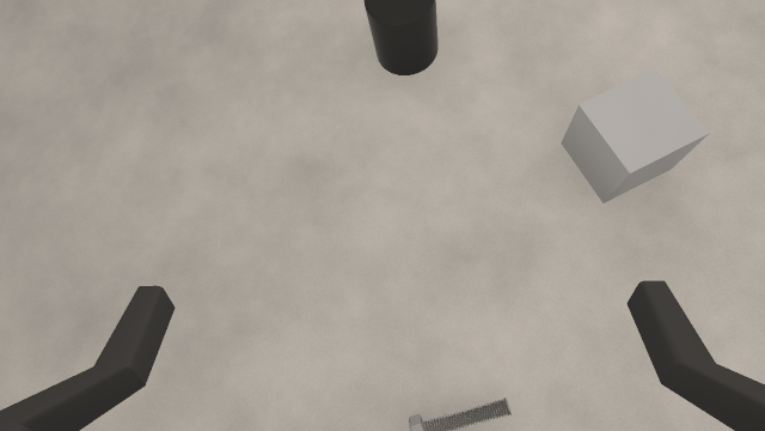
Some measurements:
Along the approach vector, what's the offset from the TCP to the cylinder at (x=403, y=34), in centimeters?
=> The cylinder at (x=403, y=34): 17.8cm.
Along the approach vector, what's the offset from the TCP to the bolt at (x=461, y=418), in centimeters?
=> The bolt at (x=461, y=418): 2.3cm.
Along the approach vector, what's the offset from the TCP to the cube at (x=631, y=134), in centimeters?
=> The cube at (x=631, y=134): 11.3cm.
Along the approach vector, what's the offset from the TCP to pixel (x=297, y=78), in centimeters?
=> Pixel (x=297, y=78): 20.4cm.
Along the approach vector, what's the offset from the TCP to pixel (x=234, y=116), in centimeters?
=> Pixel (x=234, y=116): 18.5cm.
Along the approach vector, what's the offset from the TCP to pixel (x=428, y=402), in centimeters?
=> Pixel (x=428, y=402): 3.3cm.
